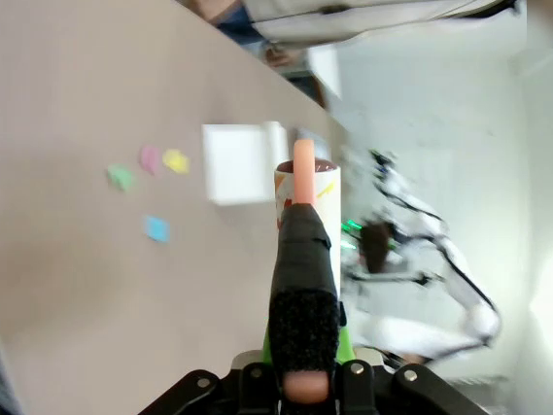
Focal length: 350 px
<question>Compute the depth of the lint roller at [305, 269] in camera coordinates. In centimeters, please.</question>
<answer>10.5</answer>
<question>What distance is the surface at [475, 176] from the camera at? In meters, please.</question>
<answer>3.427</answer>
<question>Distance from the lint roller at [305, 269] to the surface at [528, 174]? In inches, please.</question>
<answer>157.4</answer>
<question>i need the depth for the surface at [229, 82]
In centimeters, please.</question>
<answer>54.2</answer>
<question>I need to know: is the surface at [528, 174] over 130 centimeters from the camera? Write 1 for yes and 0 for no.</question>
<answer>1</answer>
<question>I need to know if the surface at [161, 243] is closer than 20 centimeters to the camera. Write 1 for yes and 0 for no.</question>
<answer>0</answer>
